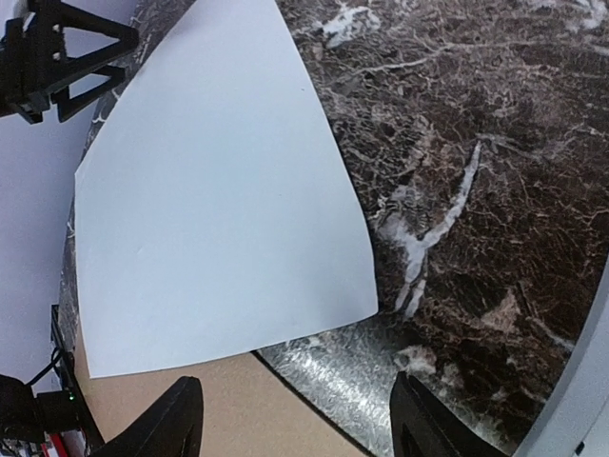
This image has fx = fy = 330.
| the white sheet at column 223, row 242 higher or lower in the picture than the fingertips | higher |
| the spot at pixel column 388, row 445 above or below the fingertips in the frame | below |
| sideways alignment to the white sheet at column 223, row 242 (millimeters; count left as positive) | 41 |
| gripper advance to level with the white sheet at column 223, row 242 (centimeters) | 9.6 |
